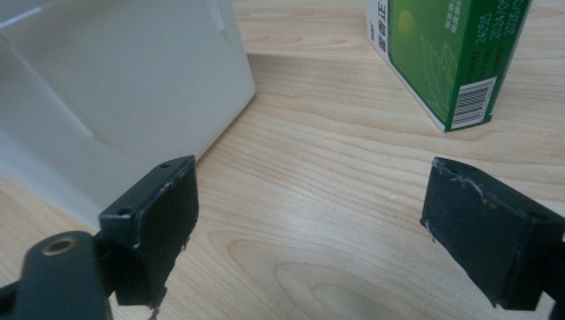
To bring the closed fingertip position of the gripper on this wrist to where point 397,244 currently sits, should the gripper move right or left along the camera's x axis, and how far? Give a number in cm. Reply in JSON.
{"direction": "right", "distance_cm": 4.7}

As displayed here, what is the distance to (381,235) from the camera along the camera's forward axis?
0.143m

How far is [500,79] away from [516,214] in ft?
0.419

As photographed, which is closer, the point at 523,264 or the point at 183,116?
the point at 523,264

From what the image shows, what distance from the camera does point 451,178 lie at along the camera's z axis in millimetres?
81

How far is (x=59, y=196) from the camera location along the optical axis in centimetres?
13.6

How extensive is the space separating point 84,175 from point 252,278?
96mm

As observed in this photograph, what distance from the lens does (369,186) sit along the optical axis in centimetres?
16.4

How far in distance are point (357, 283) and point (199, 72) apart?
0.151 metres

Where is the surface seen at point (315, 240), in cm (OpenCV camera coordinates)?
(1.7, 4.2, 14.9)

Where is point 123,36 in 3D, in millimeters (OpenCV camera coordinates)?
(-75, -58, 137)

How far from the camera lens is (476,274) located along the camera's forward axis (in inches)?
2.90

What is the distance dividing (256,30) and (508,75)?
0.862ft

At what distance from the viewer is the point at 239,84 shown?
0.721 ft

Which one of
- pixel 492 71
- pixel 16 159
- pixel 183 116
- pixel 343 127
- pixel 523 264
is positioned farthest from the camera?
pixel 343 127

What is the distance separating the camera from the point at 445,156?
16.6 centimetres

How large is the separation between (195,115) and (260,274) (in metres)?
0.108

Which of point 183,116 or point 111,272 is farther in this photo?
point 183,116

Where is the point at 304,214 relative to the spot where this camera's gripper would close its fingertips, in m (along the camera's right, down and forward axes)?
(0.004, 0.024, 0.049)

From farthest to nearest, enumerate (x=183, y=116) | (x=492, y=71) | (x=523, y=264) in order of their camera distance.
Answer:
(x=183, y=116) > (x=492, y=71) > (x=523, y=264)

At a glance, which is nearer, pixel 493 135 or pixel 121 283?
pixel 121 283

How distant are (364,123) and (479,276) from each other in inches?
5.44

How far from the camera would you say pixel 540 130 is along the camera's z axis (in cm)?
16.5

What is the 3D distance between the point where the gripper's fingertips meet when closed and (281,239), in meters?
0.055

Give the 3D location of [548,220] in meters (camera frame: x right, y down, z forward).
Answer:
(0.054, 0.012, 0.058)

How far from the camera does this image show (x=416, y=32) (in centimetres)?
17.7

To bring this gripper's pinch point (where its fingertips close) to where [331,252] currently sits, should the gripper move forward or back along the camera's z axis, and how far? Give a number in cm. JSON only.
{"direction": "forward", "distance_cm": 3.1}
